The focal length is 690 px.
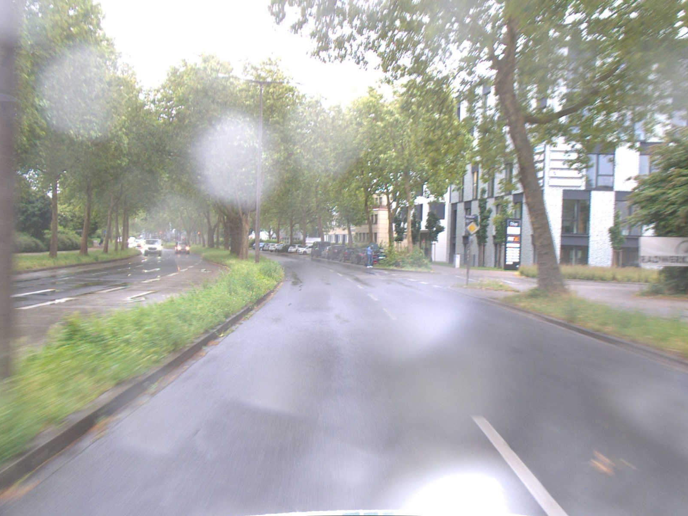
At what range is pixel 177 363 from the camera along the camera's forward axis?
8.95 meters

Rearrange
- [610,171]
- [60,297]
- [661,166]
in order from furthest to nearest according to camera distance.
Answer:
[610,171] > [661,166] > [60,297]

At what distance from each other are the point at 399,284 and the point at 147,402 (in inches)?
878

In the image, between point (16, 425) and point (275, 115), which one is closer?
point (16, 425)

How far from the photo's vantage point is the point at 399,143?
57.0 m

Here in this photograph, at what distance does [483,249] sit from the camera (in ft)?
195

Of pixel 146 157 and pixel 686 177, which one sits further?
pixel 146 157

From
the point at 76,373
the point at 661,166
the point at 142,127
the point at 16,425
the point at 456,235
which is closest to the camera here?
the point at 16,425

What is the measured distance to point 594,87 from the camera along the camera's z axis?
841 inches

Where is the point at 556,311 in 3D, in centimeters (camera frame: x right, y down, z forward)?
(504, 122, 1638)

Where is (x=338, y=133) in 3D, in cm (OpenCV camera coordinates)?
(-40, -901, 5285)

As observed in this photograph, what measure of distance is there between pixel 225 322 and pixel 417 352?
4.46m

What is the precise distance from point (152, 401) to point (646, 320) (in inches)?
406

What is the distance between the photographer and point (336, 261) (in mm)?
75726

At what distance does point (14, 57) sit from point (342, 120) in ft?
162

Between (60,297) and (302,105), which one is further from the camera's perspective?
(302,105)

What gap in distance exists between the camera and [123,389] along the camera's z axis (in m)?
7.02

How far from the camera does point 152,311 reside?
451 inches

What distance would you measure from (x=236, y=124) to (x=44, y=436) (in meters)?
47.3

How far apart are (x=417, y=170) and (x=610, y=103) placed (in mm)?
33881

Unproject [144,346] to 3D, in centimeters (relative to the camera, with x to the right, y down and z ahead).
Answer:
(-247, 104, 868)

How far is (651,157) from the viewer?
106 feet

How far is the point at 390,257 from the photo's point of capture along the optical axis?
5066cm
